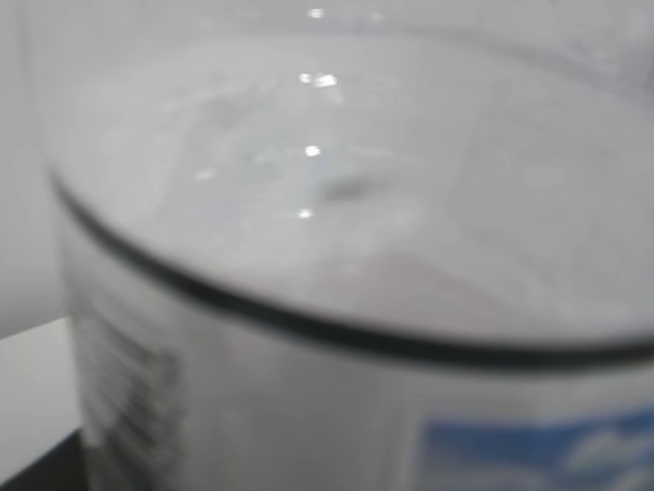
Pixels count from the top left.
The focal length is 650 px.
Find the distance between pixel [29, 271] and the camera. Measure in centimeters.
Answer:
Pixel [29, 271] sits about 30.1 centimeters away.
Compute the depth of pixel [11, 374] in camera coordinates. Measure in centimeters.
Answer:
Looks like 25.7 centimeters.
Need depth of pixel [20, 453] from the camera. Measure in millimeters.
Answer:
That's 229 millimeters.
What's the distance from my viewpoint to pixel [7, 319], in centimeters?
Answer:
Depth: 30.2 centimeters.
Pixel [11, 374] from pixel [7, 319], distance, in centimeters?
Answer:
Best guess: 5.3 centimeters.
